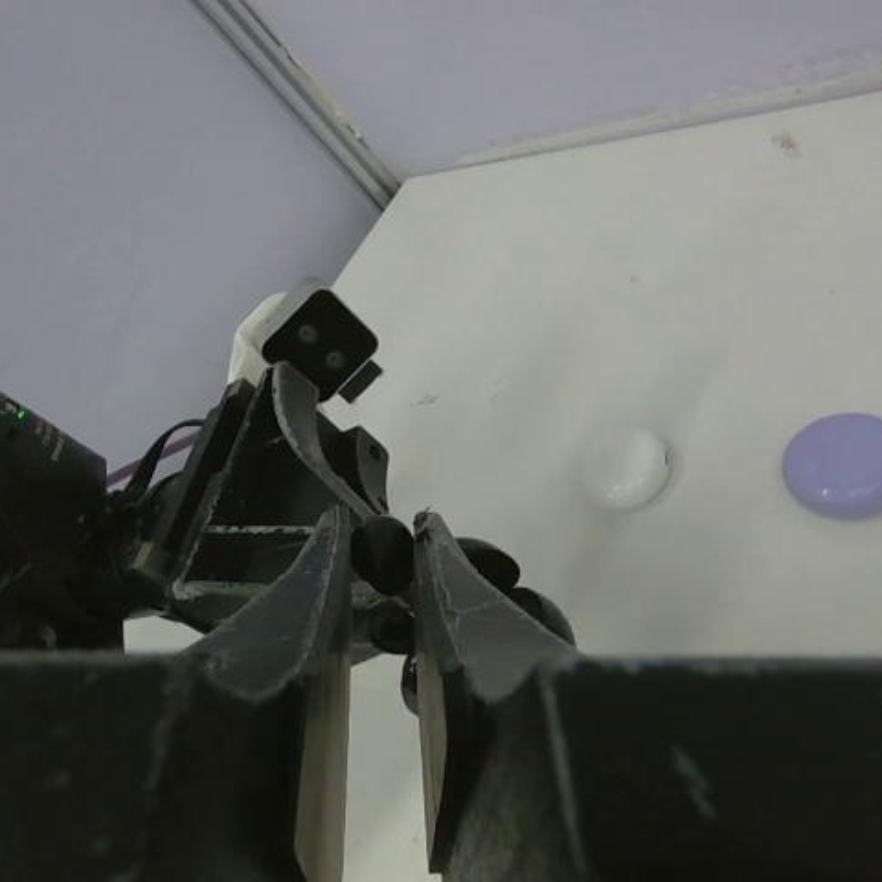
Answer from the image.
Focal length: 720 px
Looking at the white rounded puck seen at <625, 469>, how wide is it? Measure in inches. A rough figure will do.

2

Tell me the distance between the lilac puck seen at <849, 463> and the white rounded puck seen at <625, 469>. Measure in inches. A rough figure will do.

4

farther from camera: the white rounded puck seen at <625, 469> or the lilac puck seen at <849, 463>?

white rounded puck

